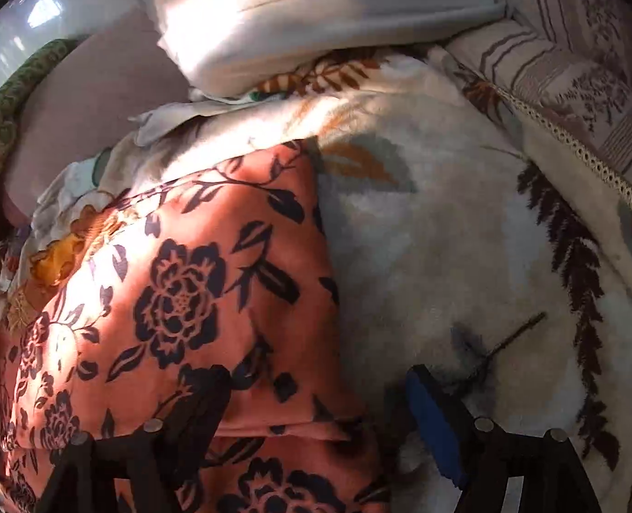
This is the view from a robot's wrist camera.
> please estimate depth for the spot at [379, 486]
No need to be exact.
~8 centimetres
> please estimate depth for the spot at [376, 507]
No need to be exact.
~8 centimetres
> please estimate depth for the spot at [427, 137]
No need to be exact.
~18 centimetres
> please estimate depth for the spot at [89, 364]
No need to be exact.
~14 centimetres
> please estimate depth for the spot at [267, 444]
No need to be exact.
~10 centimetres
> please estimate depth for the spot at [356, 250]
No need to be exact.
~15 centimetres
